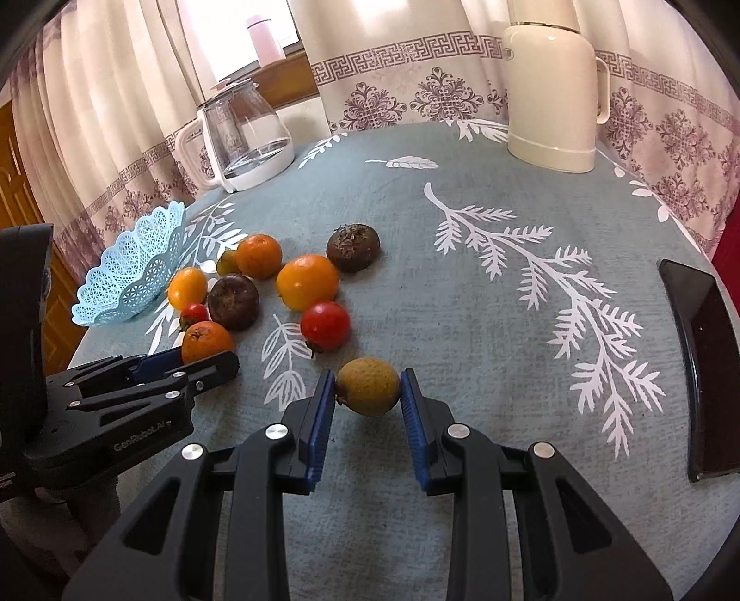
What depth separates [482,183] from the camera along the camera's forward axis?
0.823 ft

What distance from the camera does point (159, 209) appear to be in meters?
0.326

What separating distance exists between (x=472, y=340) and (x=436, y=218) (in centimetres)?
12.2

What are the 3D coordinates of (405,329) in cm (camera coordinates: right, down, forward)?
(2.2, 1.4, 16.3)

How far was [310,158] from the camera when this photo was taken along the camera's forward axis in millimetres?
436

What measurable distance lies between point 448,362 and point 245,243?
185 millimetres

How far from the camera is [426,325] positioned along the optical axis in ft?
0.529

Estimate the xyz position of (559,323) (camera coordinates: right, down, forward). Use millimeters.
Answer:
(110, 11, 136)

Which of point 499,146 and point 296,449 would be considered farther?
point 499,146

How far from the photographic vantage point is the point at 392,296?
0.183 metres

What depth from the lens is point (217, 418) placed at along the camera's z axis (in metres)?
0.150

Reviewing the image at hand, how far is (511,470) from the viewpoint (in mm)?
61

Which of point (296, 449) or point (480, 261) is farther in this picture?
point (480, 261)

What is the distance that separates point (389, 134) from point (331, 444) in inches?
18.45

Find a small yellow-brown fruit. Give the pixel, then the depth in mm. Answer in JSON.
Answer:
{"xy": [367, 385], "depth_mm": 112}

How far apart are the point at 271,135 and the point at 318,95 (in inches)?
7.45

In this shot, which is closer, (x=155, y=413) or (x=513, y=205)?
(x=155, y=413)

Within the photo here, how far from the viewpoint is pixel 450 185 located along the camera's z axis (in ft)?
0.844

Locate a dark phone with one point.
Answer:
(697, 360)
